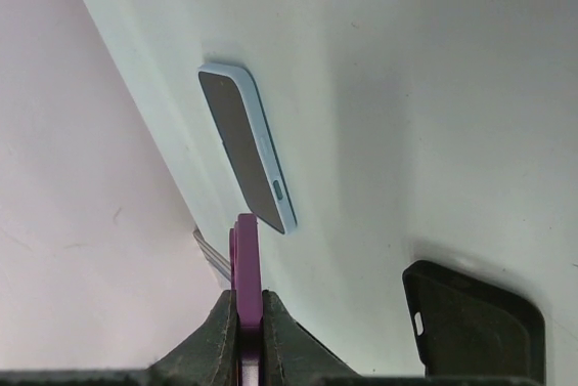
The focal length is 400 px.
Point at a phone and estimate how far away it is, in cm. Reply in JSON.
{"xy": [228, 86], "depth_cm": 29.2}
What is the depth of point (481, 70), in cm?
14.5
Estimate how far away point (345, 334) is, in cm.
42.0
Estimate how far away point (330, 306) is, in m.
0.411
